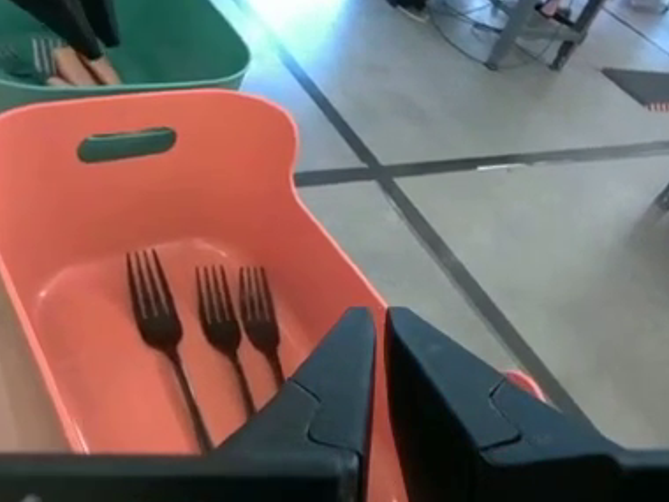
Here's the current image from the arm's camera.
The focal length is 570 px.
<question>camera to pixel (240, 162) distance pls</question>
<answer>Estimated at 0.4 meters.</answer>
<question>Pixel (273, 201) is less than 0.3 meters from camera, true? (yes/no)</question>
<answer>No.</answer>
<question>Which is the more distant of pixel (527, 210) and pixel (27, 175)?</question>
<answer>Probably pixel (527, 210).</answer>
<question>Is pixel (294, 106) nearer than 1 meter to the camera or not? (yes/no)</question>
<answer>No.</answer>
